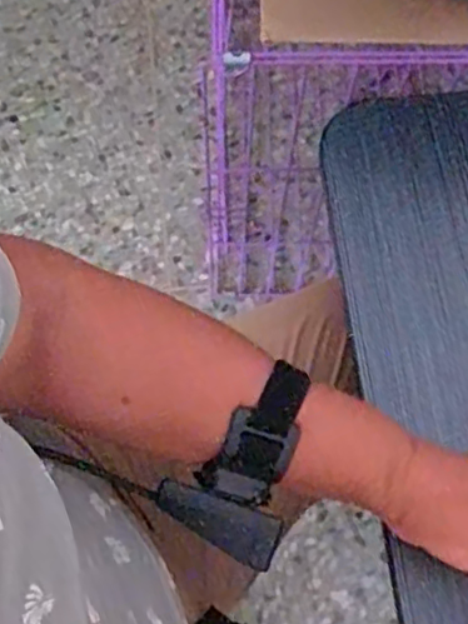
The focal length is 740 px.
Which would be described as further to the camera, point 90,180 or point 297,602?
point 90,180

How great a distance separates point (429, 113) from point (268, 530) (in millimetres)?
308

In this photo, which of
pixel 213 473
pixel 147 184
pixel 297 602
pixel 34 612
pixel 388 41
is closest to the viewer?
pixel 34 612

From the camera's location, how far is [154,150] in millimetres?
1062

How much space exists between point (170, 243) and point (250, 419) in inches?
25.93

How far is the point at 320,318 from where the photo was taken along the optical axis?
1.810 ft

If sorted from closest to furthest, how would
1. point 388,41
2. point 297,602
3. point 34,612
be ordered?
point 34,612
point 388,41
point 297,602

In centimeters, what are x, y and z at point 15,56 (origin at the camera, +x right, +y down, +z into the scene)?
(-33.1, -38.7, 108.7)

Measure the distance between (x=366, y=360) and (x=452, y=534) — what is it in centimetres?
13.1

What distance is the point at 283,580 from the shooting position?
35.28 inches

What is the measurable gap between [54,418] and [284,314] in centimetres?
23.4

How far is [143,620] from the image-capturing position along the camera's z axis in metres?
0.39

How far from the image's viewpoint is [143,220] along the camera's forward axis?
40.77 inches

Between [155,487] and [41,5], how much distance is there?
3.066 feet

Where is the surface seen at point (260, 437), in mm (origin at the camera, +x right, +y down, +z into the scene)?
(13, 64, 393)

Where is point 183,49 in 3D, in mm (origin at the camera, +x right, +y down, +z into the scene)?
(-76, -395, 1093)

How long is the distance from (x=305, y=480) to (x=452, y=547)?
77 millimetres

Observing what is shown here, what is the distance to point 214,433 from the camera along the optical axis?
39.3 centimetres

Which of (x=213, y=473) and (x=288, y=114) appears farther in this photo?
(x=288, y=114)

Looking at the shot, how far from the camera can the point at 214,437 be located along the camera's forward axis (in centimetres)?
39.4

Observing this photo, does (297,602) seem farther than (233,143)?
No

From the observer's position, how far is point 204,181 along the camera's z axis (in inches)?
41.04

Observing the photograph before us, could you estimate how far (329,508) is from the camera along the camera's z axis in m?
0.92
